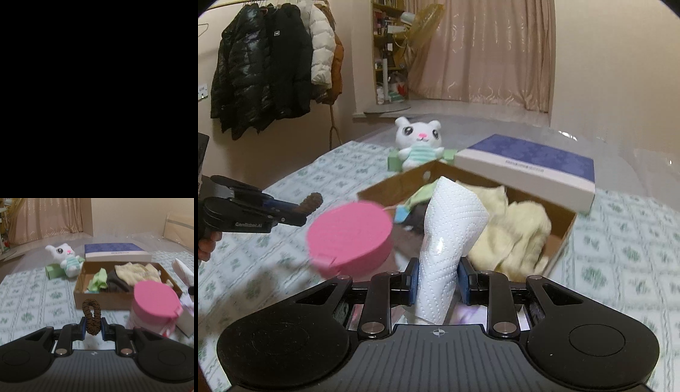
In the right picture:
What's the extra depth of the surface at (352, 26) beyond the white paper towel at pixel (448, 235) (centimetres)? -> Depth difference is 110.5 centimeters.
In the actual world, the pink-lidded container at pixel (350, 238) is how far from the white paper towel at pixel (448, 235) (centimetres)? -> approx 10.7 centimeters
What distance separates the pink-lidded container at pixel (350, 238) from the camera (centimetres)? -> It's about 19.9 centimeters away.
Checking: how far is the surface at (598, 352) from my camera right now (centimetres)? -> Roughly 3.8 centimeters from the viewpoint.
